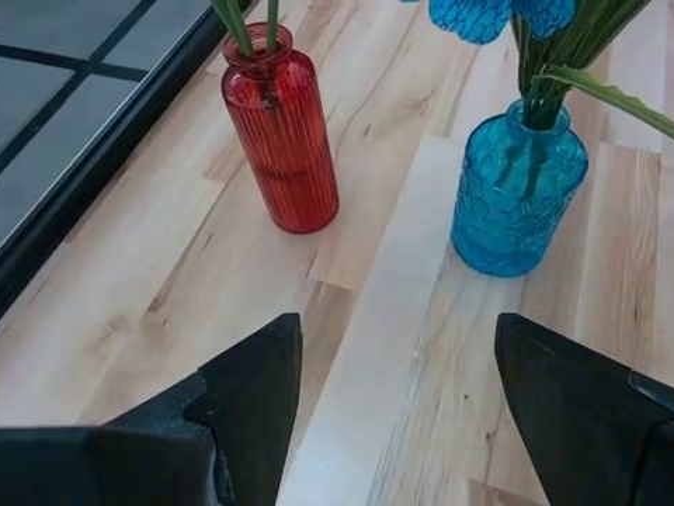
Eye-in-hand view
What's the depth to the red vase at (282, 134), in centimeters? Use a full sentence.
The red vase at (282, 134) appears at a camera distance of 25.5 centimeters.
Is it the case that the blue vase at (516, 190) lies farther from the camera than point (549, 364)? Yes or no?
yes
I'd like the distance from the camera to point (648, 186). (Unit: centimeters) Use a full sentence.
From where the picture was taken, point (648, 186) is about 31.4 centimeters away.
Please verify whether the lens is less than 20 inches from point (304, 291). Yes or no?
yes
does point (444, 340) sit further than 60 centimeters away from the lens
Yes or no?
no
